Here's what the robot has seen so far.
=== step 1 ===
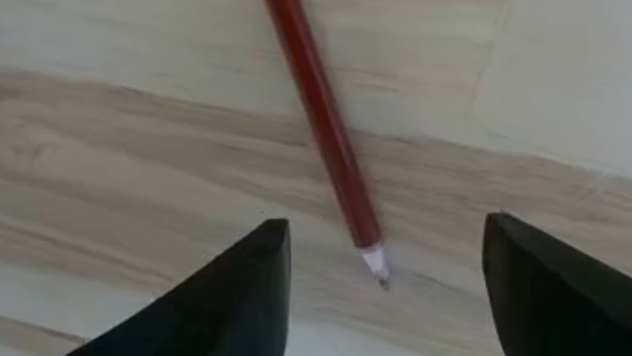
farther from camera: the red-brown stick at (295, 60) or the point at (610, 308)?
The red-brown stick at (295, 60).
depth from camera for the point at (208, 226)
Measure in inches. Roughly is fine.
Roughly 6 in.
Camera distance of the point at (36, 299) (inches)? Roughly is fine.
Roughly 7 in.
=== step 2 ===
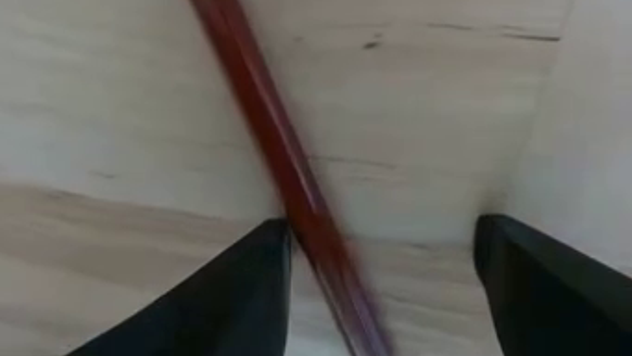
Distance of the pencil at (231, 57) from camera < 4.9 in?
Yes.
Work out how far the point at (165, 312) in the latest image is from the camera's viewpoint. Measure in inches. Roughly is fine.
Roughly 3 in.
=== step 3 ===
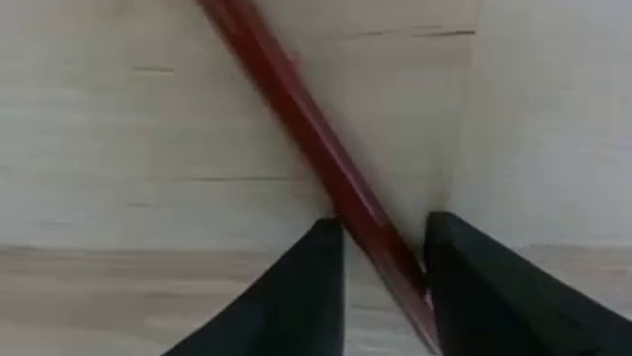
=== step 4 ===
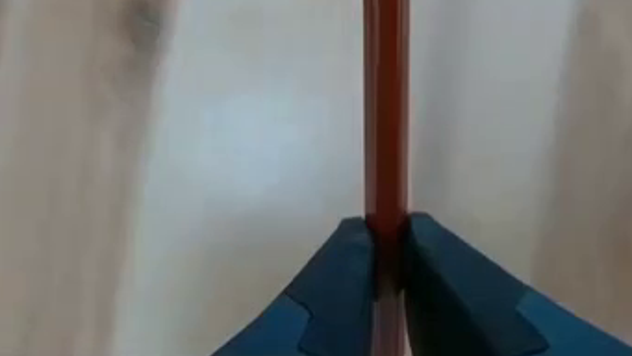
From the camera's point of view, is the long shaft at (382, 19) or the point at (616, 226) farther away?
The point at (616, 226).
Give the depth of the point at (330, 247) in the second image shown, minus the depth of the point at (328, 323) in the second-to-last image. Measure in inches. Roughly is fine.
1 in.
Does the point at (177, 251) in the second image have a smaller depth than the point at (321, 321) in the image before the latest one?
No.
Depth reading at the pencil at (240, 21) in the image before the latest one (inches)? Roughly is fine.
Roughly 3 in.
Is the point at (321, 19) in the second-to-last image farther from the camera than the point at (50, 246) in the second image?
No.
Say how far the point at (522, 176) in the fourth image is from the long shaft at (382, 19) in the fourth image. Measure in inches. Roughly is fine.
Roughly 2 in.
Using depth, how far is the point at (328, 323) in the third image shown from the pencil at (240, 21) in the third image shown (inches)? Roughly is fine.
Roughly 2 in.
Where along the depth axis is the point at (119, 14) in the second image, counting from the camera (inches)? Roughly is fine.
Roughly 4 in.
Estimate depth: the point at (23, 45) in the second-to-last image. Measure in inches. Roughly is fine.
Roughly 4 in.
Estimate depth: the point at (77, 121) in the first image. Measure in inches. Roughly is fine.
Roughly 6 in.
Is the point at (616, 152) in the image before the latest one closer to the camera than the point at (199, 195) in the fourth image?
Yes.
